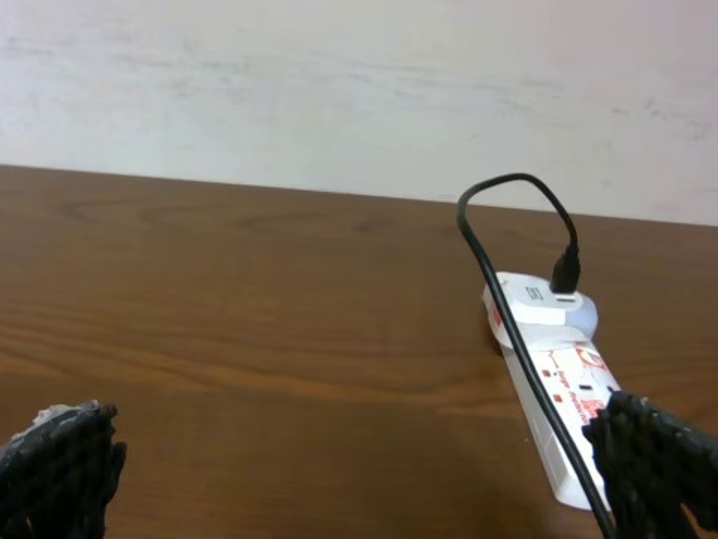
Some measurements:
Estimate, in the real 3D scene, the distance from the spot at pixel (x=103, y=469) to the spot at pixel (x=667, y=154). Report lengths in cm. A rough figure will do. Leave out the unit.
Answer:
69
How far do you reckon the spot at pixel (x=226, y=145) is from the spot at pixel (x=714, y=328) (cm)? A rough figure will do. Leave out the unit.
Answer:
54
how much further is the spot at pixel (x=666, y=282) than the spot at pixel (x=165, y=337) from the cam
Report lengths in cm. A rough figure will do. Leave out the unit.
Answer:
13
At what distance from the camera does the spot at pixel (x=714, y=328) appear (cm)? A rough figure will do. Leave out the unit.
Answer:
43
